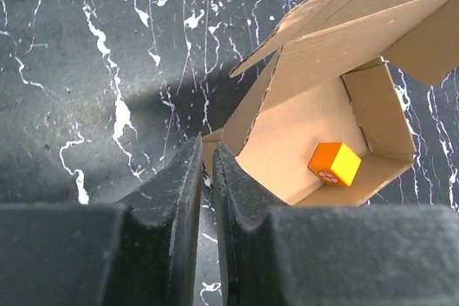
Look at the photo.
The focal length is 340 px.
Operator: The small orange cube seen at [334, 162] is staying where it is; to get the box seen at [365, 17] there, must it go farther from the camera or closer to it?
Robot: Farther
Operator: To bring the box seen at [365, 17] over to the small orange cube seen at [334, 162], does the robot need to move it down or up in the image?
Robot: Down
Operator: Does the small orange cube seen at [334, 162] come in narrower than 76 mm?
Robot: Yep
